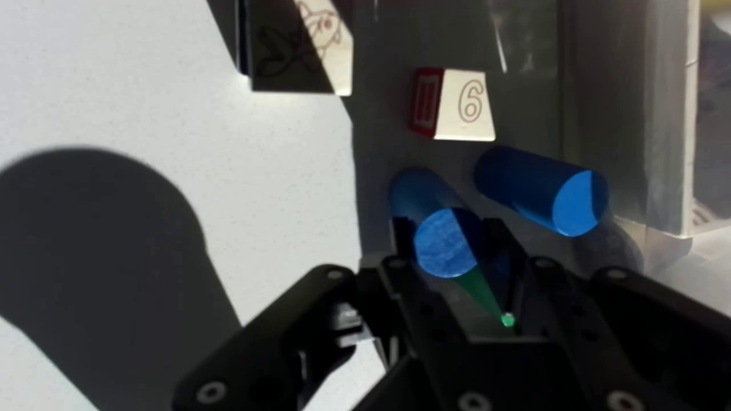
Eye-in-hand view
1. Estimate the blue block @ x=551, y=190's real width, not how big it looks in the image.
approximately 2.9 centimetres
